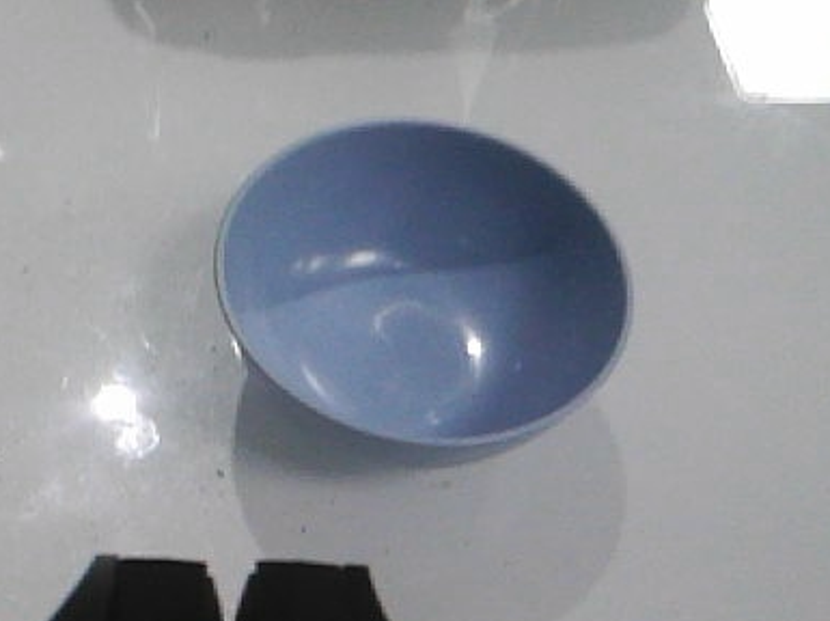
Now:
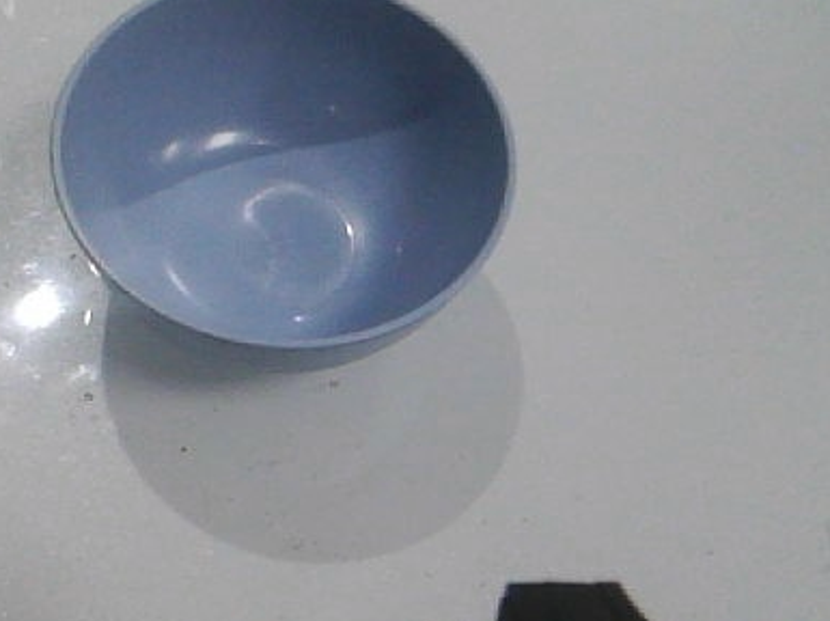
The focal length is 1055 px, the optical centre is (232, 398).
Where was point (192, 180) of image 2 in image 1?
[327, 291]
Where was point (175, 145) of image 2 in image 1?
[319, 260]
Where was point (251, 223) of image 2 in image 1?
[380, 333]
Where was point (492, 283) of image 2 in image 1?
[600, 408]
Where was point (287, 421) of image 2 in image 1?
[401, 515]
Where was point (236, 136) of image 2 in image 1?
[372, 257]
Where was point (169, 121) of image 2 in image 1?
[314, 240]
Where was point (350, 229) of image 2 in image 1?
[471, 346]
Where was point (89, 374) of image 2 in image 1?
[220, 454]
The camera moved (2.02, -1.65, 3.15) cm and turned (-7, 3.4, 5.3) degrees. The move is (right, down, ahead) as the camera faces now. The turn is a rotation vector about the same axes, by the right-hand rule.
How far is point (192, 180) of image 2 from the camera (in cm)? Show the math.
Match in image 1: (327, 291)
Lens distortion: small
Without the rotation = (327, 291) rotated by (7, -3.4, -5.3) degrees = (249, 154)
Disparity in x = 249 - 192 = 57 px
Pixels from centre = 249 - 232 = 17 px
Depth = (focal length × move right - pixels from centre × move ahead) / disparity = (1055 × 2.02 - 17 × 3.15) / 57 = (2131.1 - 53.55) / 57 = 2077.55 / 57 = 36.4 cm
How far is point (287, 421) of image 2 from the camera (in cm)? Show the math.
Match in image 1: (401, 515)
Lens distortion: small
Without the rotation = (401, 515) rotated by (7, -3.4, -5.3) degrees = (341, 372)
Disparity in x = 341 - 287 = 54 px
Pixels from centre = 341 - 232 = 109 px
Depth = (focal length × move right - pixels from centre × move ahead) / disparity = (1055 × 2.02 - 109 × 3.15) / 54 = (2131.1 - 343.35) / 54 = 1787.75 / 54 = 33.1 cm
